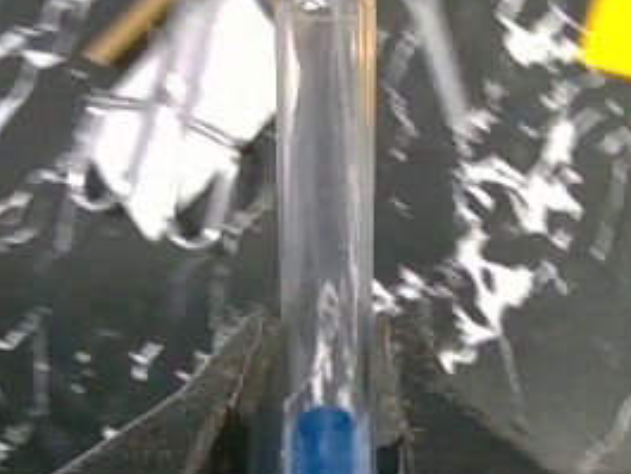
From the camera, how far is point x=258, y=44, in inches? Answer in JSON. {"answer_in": 15.7}
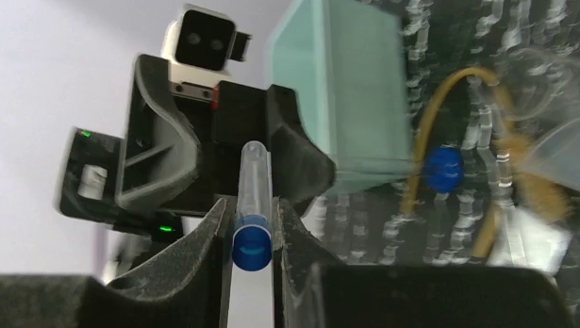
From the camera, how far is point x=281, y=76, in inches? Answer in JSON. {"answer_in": 28.1}
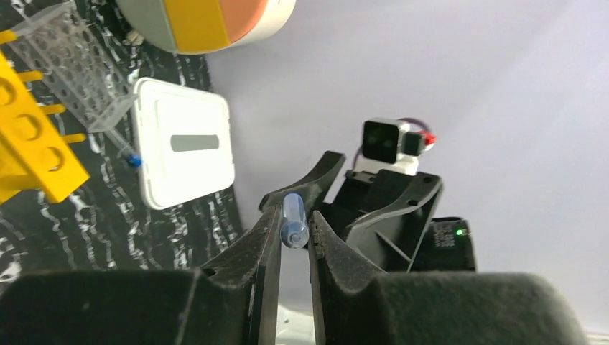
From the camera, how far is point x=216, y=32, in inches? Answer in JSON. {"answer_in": 16.6}
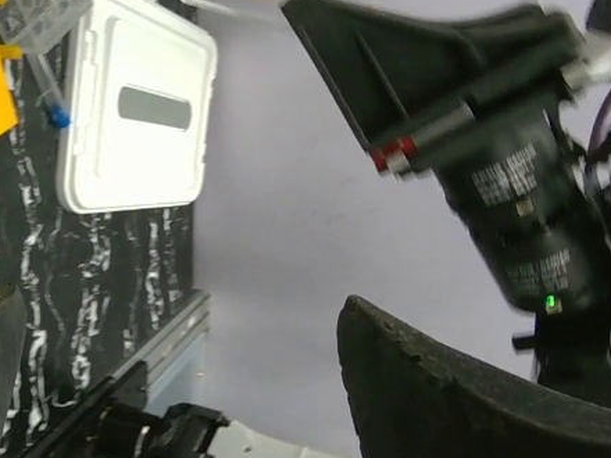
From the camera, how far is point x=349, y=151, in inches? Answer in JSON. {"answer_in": 30.2}
